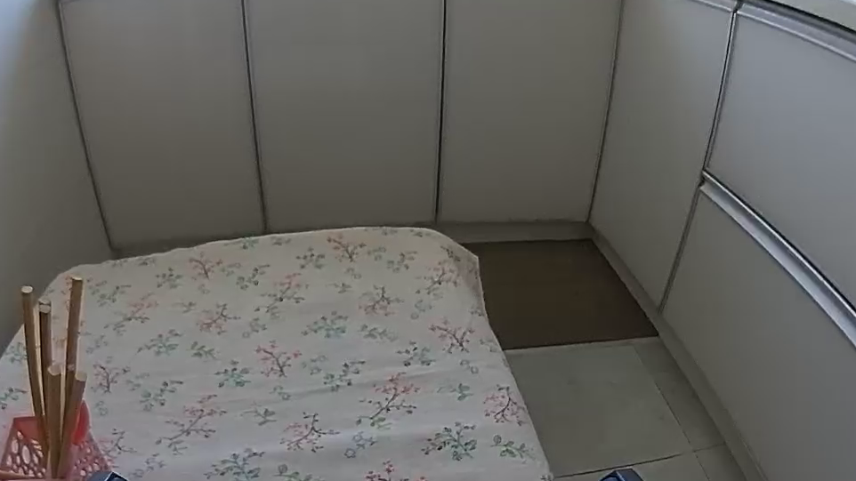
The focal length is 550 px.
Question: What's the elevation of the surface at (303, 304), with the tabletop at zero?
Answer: Approximately 0.0 cm

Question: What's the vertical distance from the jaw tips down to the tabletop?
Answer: Approximately 30.3 cm

